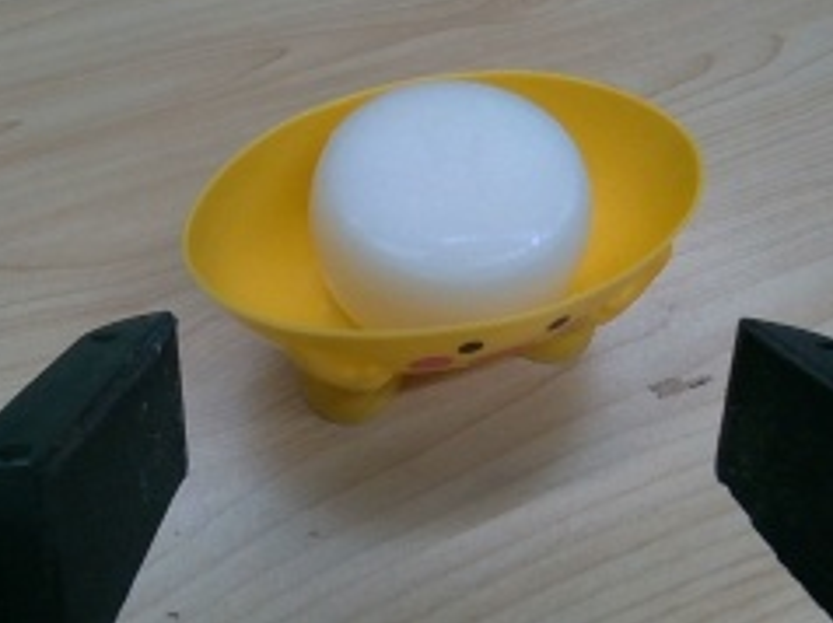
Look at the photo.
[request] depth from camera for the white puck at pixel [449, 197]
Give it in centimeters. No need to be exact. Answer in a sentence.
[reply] The estimated depth of the white puck at pixel [449, 197] from the camera is 17 cm.
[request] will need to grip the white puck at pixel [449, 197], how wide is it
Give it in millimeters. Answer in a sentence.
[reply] The white puck at pixel [449, 197] is approximately 64 mm in width.
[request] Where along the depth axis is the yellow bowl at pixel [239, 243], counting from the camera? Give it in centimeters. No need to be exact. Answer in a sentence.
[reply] Seen from the camera, the yellow bowl at pixel [239, 243] lies at a depth of 19 cm.
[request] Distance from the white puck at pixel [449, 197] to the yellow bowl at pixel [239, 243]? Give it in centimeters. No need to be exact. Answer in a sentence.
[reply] distance from the yellow bowl at pixel [239, 243] to the white puck at pixel [449, 197] is roughly 5 cm
